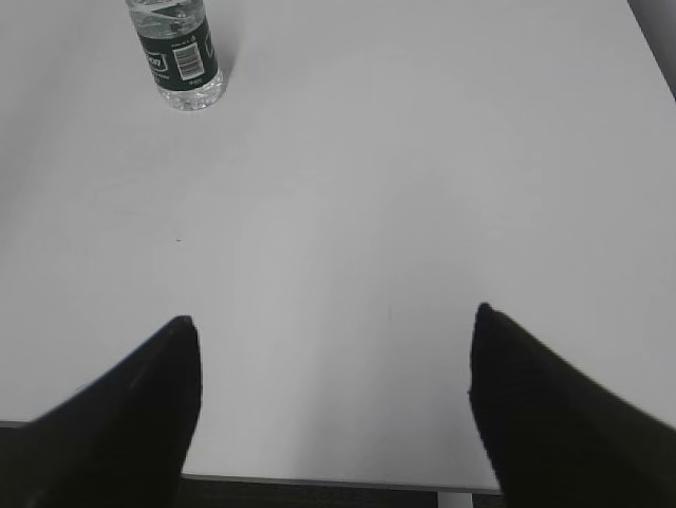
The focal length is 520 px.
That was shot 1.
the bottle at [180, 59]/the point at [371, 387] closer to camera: the point at [371, 387]
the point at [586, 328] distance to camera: 36.8 cm
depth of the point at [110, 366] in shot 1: 35.4 cm
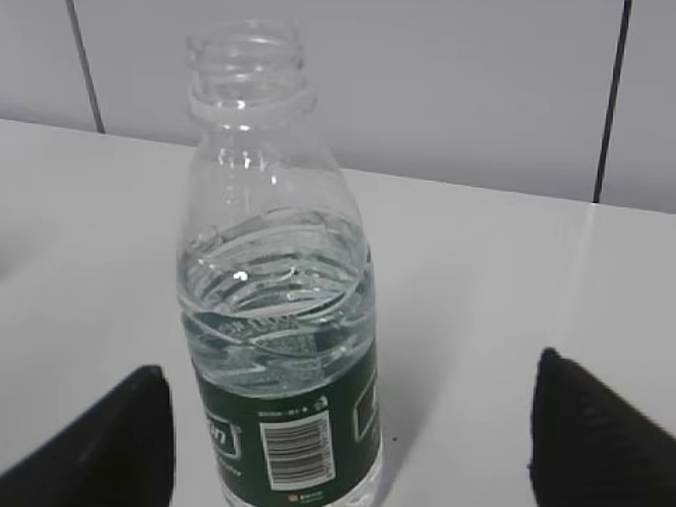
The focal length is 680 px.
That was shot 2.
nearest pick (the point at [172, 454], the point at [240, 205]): the point at [172, 454]
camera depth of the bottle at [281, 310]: 19.6 cm
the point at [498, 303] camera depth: 36.7 cm
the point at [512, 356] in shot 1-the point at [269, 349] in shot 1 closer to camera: the point at [512, 356] in shot 1
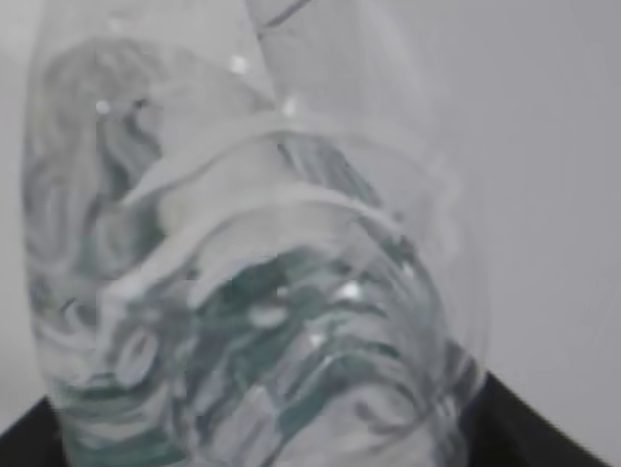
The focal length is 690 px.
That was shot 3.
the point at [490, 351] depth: 35.8 cm
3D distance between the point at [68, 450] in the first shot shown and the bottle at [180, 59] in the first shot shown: 41.5 cm
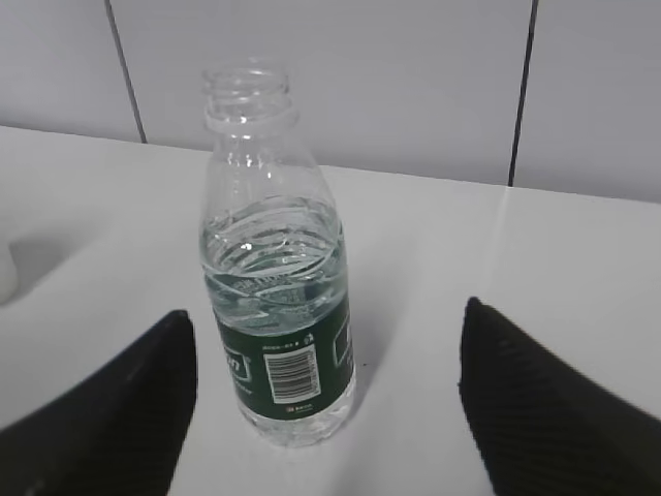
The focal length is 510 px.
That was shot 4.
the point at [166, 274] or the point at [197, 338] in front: the point at [197, 338]
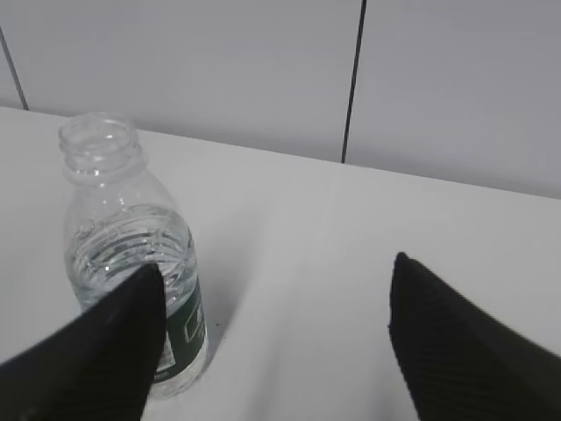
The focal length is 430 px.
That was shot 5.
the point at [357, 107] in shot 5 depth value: 46.3 cm
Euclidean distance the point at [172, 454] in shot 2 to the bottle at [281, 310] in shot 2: 8.0 cm
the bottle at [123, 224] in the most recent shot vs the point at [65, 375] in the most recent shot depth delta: 13.1 cm
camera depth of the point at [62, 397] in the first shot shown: 34.2 cm
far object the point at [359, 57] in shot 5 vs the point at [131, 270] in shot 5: the point at [359, 57] in shot 5
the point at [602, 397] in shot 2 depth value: 10.0 cm
